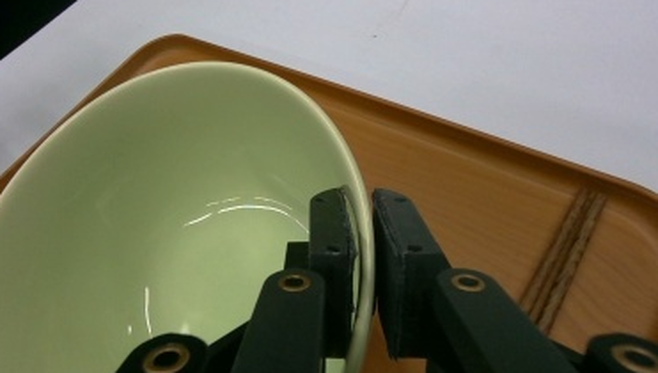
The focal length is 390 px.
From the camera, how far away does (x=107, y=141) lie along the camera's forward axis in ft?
0.518

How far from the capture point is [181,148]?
16.9 cm

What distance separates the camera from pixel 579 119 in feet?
0.667

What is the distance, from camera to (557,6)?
0.250 m

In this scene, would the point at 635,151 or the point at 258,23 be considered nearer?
the point at 635,151

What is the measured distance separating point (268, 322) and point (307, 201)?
10.4cm

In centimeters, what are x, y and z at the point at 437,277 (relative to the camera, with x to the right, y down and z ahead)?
(2.0, 1.7, 7.1)

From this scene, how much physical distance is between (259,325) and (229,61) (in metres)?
0.273

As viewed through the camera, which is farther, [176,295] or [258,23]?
[258,23]

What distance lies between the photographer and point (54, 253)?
0.153 metres

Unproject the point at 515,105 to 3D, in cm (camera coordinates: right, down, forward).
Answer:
(10.4, -4.5, 21.7)

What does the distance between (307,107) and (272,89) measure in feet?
0.072

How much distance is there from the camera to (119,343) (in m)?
0.160

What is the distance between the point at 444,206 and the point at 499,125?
0.199ft

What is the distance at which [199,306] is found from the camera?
0.548ft

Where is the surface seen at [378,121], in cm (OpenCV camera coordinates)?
(2.9, -3.8, 23.0)

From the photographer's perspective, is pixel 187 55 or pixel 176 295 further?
pixel 187 55

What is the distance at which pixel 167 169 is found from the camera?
172 mm

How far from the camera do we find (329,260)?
0.248 ft

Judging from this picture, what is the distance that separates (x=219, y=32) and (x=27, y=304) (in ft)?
0.848

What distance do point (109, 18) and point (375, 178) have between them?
0.349 meters

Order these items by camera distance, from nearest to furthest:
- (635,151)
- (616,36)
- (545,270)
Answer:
(545,270)
(635,151)
(616,36)

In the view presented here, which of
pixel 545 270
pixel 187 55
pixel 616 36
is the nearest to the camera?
pixel 545 270
